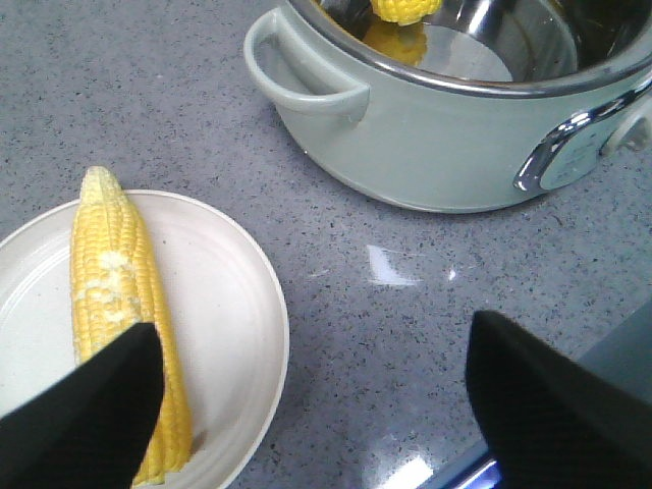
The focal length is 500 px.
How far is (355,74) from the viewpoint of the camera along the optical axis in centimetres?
25.3

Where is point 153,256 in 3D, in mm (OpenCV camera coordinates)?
(-97, 21, 303)

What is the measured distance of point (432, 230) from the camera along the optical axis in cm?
35.2

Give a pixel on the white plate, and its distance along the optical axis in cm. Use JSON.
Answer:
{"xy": [229, 307], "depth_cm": 31.6}

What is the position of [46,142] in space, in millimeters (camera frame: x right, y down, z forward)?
(-200, -59, 379)

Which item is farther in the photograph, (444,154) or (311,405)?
(311,405)

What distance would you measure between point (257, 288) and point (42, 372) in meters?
0.133

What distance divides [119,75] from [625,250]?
40.0cm

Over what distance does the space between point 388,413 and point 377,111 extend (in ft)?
0.573

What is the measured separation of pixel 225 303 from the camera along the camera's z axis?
31.7cm

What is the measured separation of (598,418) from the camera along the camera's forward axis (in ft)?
0.244

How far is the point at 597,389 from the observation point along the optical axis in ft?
0.275

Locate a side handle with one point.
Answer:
(307, 86)

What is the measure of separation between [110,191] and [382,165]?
16.6cm

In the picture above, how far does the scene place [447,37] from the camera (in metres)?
0.394

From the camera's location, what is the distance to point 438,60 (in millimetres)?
385

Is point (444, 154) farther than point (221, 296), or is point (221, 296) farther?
point (221, 296)

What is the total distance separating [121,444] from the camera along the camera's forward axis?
0.293 feet

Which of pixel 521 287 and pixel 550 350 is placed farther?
pixel 521 287
